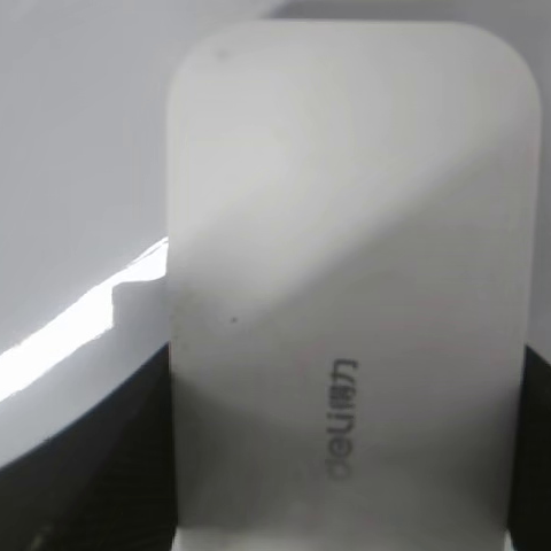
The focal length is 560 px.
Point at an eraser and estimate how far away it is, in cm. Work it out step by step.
Pixel: (343, 263)
Opposite edges: (168, 285), (529, 285)
Apparent span = 529 − 168 = 361 px
True span ≈ 6.0 cm
Distance from the camera = focal length × true span ÷ apparent span = 560 × 6.0 ÷ 361 = 9.3 cm
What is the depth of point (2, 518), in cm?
6.1
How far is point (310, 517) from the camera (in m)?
0.098
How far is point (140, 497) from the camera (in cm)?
8.3
